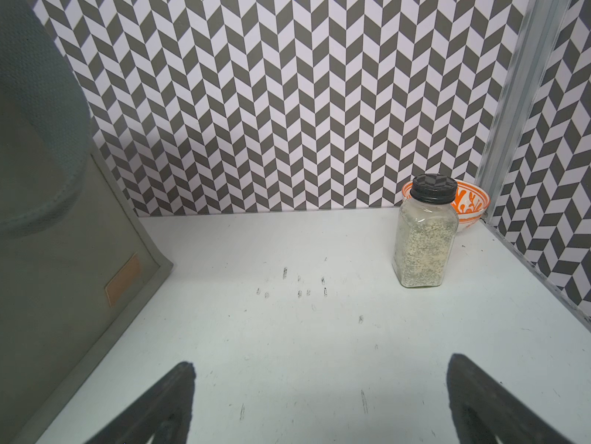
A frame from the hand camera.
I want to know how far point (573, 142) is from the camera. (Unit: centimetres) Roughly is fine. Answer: 32 centimetres.
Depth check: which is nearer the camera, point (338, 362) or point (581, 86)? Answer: Point (338, 362).
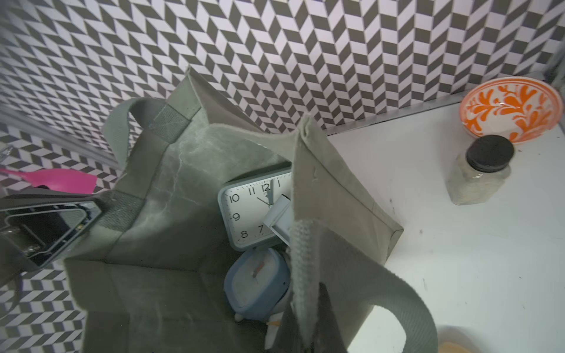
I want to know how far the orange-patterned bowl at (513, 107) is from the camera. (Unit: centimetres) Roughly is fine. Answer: 33 centimetres.
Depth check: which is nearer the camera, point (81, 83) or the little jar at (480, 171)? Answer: The little jar at (480, 171).
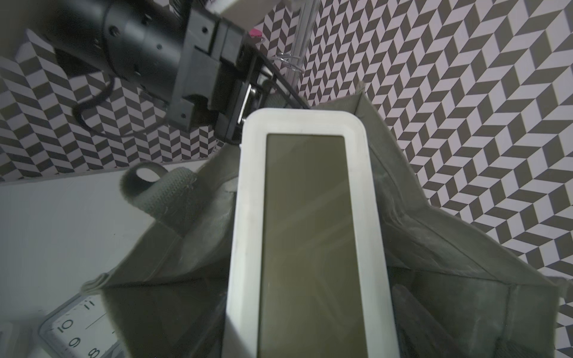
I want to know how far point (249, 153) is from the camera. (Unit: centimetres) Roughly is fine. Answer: 9 centimetres.
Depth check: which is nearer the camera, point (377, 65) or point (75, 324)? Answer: Point (75, 324).
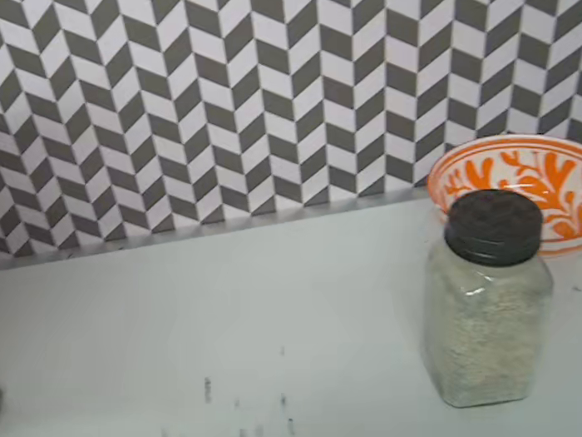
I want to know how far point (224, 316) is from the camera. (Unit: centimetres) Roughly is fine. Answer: 45 centimetres.
